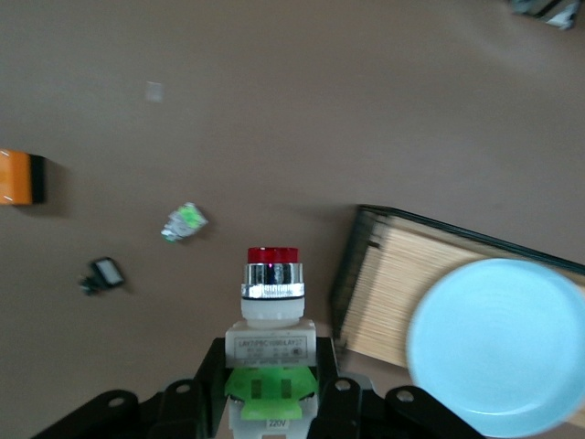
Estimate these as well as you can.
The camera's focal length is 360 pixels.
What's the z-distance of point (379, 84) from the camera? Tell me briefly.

Approximately 51.5 centimetres.

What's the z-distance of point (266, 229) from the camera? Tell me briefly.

Approximately 54.5 centimetres.

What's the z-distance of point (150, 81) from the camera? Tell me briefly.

Approximately 54.2 centimetres.

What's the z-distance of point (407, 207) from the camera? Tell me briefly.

Approximately 52.5 centimetres.

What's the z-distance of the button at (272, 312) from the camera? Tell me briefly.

Approximately 15.5 centimetres.

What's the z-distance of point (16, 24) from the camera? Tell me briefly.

Approximately 55.3 centimetres.

